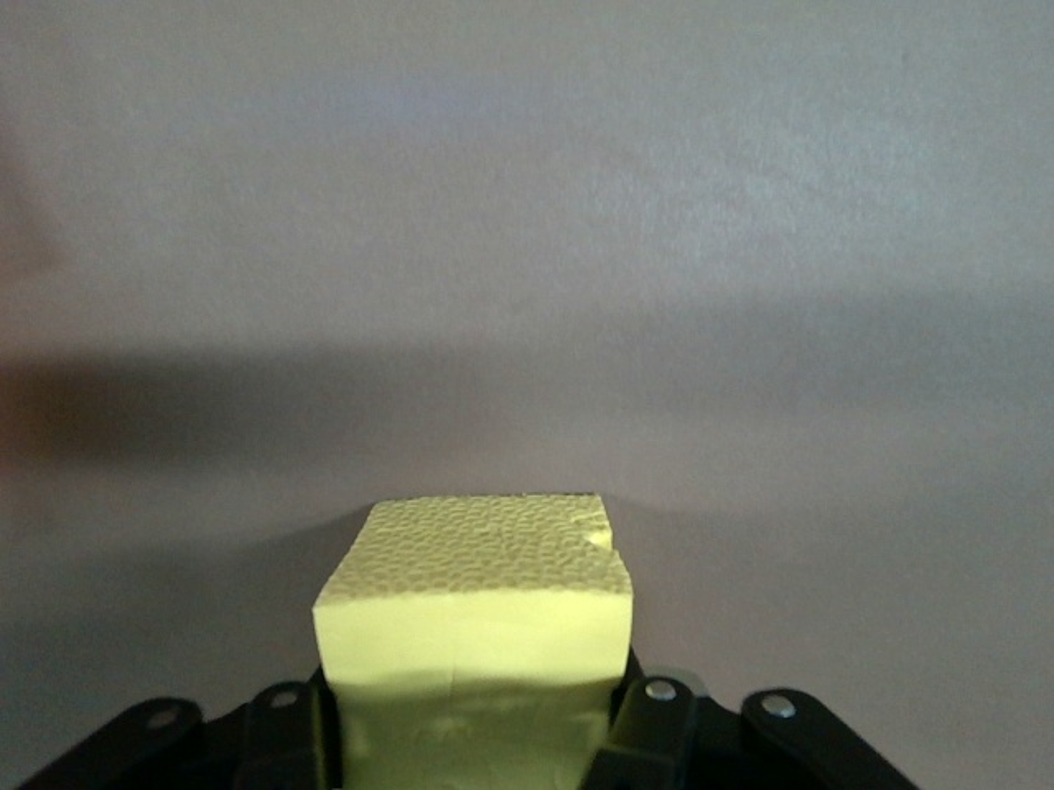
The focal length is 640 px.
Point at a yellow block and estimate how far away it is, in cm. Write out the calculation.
Position in the image: (473, 616)
Endpoints: (318, 642), (628, 642)
Span in the image = 628 - 318 = 310 px
Actual span: about 5.6 cm
Depth = focal length * actual span / span in the image = 640 * 5.6 / 310 = 11.6 cm
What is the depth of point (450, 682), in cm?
11.4
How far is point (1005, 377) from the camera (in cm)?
17.2
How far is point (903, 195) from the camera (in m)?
0.163
